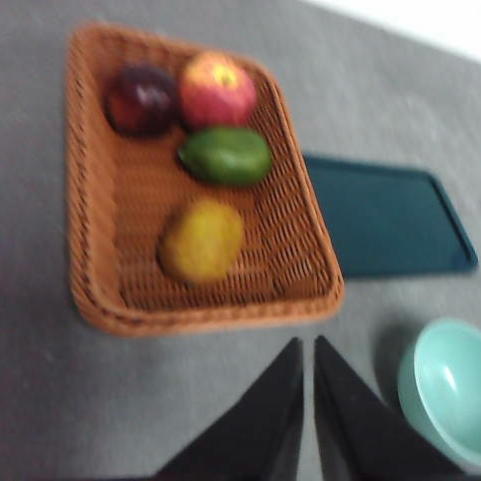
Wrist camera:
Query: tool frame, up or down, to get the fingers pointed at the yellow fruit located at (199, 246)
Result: It's down.
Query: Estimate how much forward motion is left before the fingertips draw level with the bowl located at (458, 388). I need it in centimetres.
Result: Approx. 25.7 centimetres.
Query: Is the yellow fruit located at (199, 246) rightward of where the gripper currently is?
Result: no
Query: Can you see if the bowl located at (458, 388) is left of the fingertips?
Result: no
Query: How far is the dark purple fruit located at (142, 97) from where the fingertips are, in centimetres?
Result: It measures 32.4 centimetres.
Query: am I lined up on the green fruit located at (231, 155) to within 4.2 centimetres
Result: no
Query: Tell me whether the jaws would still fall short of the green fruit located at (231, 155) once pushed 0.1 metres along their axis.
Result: yes
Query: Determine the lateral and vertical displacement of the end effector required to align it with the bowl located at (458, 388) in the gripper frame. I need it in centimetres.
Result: Move 14.2 centimetres right and 21.6 centimetres down.
